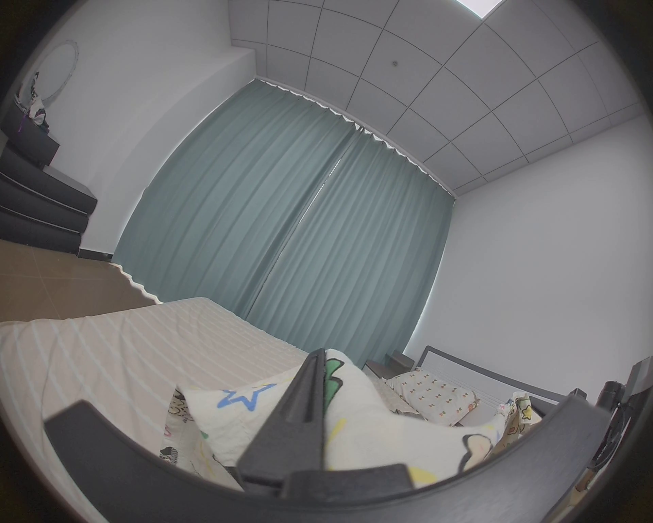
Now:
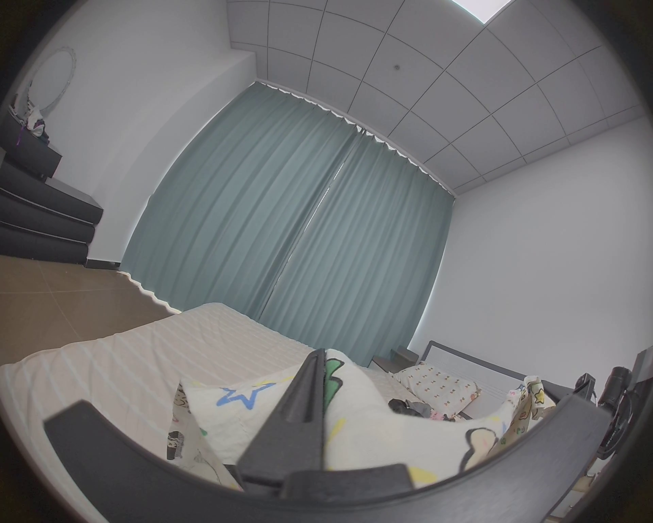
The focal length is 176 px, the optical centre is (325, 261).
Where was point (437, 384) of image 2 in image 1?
[432, 392]
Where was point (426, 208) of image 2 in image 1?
[425, 208]
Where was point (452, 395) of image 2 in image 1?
[448, 405]
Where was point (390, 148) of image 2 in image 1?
[388, 147]
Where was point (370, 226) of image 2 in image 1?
[365, 224]
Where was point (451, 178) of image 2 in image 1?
[451, 179]
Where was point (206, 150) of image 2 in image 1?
[202, 144]
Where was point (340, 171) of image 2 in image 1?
[336, 168]
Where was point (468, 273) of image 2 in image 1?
[468, 275]
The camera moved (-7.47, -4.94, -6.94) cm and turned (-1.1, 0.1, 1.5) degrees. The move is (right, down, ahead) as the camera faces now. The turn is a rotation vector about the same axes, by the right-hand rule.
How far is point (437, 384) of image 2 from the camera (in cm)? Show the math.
Same point in image 1: (432, 392)
Lens distortion: too large to triangulate
Estimated depth ≈ 106.3 cm
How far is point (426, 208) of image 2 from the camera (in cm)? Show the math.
Same point in image 1: (425, 208)
Lens distortion: too large to triangulate
Estimated depth ≈ 205.5 cm
